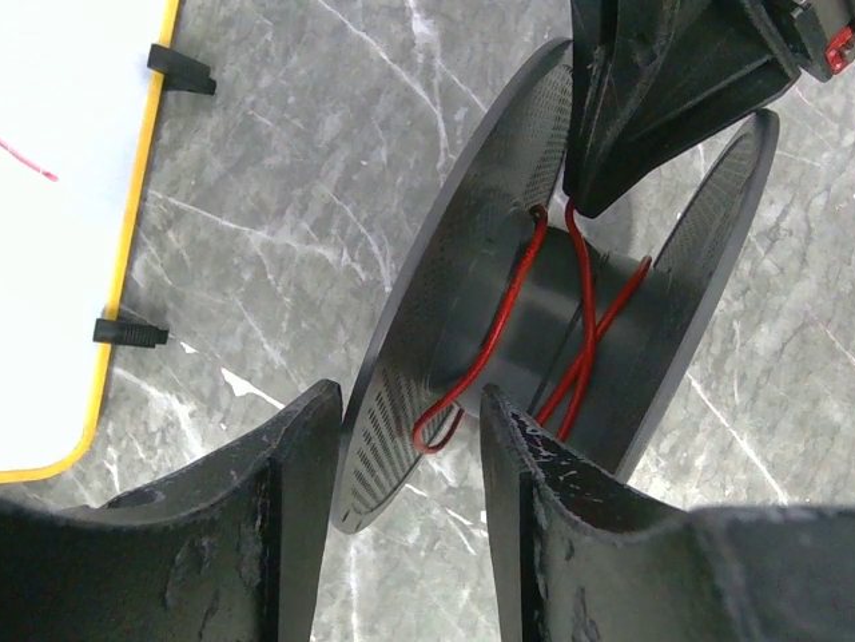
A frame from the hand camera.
what is distance of the whiteboard seen at [16, 90] to the camera
Measure in mm. Return JSON. Answer: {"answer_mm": 271}
Estimate the left/right move needed to align the gripper with the whiteboard seen at [16, 90]. Measure in mm. Return JSON. Positive means right. Answer: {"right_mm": -194}
The black perforated plastic spool seen at [508, 166]: how far in front of the fingers, along the direction the hand points? Measure in mm. Return JSON. Answer: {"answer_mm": 62}
Tell me the sideways distance I'd have to cover to line up with the black perforated plastic spool seen at [508, 166]. Measure in mm. Return JSON. Count right as positive. Answer: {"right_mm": 27}
